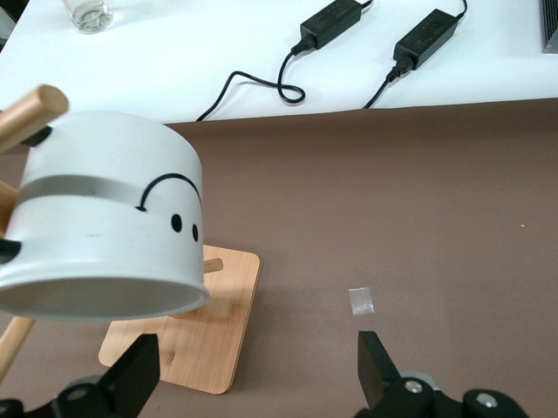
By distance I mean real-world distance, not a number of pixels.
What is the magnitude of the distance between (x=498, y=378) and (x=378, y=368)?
0.309 meters

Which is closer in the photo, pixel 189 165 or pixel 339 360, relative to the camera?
pixel 189 165

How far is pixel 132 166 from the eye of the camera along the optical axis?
0.493ft

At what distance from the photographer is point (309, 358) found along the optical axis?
0.365 m

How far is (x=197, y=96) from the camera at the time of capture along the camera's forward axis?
56.0cm

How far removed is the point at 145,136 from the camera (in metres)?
0.162

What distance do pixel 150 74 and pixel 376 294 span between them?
20.72 inches

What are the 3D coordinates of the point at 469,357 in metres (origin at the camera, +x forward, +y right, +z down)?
(0.348, 0.195, 0.150)

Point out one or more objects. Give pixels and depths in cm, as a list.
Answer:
- cup (105,235): 13.2 cm

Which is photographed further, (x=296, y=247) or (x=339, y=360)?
(x=296, y=247)

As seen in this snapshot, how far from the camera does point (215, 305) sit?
394mm

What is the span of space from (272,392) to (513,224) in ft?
1.119

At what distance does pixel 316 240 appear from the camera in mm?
423

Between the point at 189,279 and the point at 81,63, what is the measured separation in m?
0.667

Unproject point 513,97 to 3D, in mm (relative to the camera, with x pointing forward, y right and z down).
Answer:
(489, 338, -170)

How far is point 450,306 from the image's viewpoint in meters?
0.371

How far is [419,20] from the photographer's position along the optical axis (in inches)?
22.84
